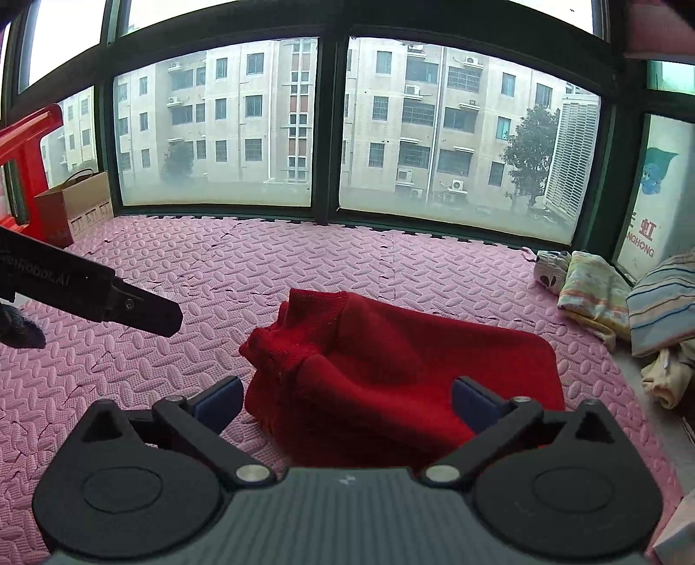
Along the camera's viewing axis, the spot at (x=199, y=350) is 29.8 centimeters out.
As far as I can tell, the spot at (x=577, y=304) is 36.6 centimeters from the camera.
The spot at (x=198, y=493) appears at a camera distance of 4.4 centimeters.
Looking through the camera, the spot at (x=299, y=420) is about 19.7 centimeters away.
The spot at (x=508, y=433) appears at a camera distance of 6.9 centimeters.
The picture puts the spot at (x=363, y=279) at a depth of 44.0 centimeters.
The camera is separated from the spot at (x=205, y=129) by 59.9 centimeters.
